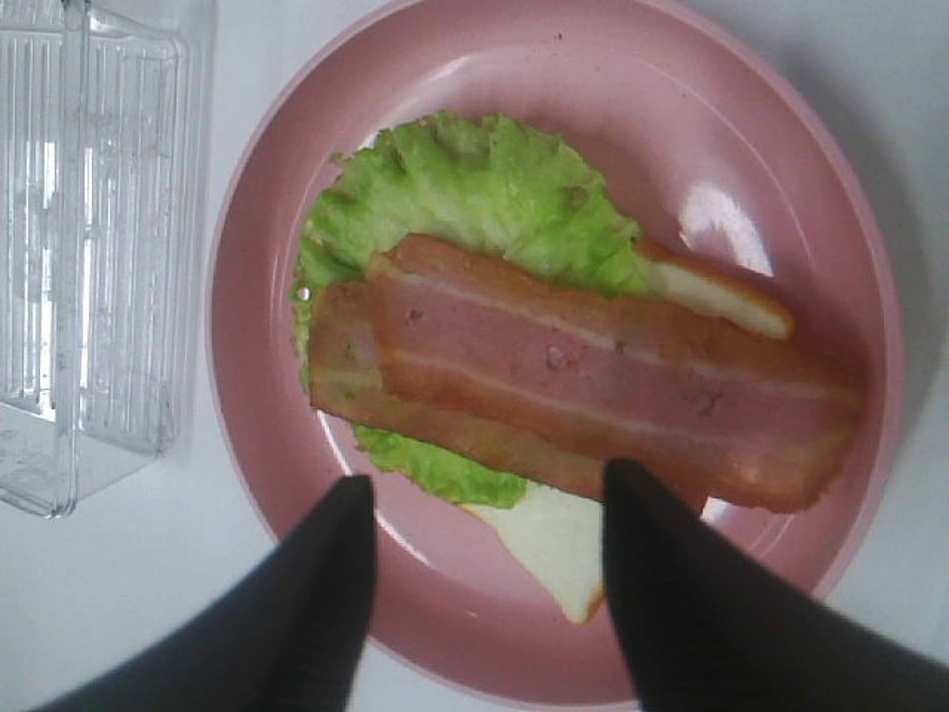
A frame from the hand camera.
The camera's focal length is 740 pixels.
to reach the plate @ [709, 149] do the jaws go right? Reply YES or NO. YES.
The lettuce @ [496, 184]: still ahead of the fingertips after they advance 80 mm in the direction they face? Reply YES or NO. YES.
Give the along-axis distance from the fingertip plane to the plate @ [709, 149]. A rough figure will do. About 10 cm along the axis.
